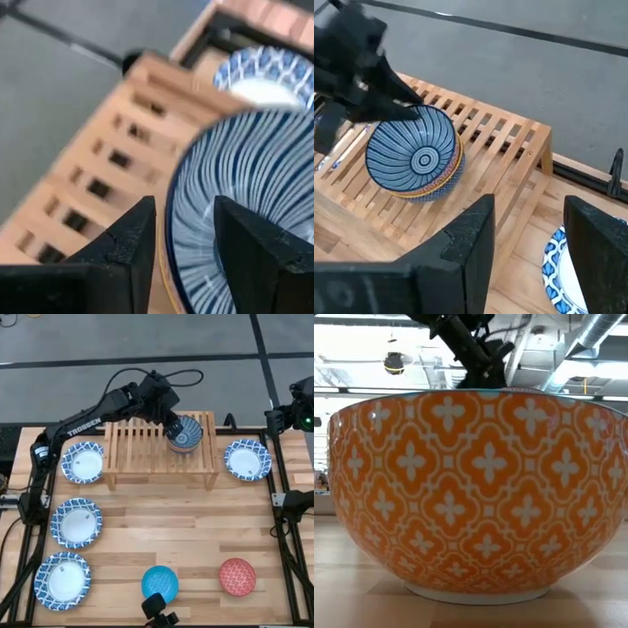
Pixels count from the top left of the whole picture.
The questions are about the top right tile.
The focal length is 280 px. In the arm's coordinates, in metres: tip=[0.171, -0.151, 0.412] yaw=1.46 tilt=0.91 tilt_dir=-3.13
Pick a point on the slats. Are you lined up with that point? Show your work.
Slats: pixel (493, 131)
Where the gripper would land if lowered straight down: (550, 297)
Offset right in the picture ≈ -0.071 m
Offset up in the picture ≈ 0.238 m
Picture right, in the arm's axes = (cos(yaw), sin(yaw)) = (cos(1.46), sin(1.46)) = (0.111, 0.994)
Picture up, in the arm's axes = (-sin(yaw), cos(yaw)) = (-0.994, 0.111)
Move = offset right × picture right + offset up × picture up = -0.071 × (0.111, 0.994) + 0.238 × (-0.994, 0.111) = (-0.244, -0.044) m
New position = tip + move = (0.171, -0.151) + (-0.244, -0.044) = (-0.073, -0.195) m
Length of the move = √((-0.244)² + (-0.044)²) = 0.248 m
Lined up (within 0.02 m)? 0.248 ≥ 0.02, so no
